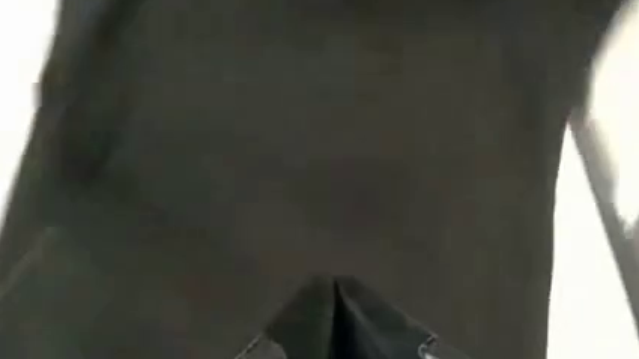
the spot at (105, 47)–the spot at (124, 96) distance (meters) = 0.024
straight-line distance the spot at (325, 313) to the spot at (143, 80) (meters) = 0.160
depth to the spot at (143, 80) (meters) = 0.207
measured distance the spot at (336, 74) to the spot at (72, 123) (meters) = 0.116
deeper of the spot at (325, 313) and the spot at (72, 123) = spot at (72, 123)
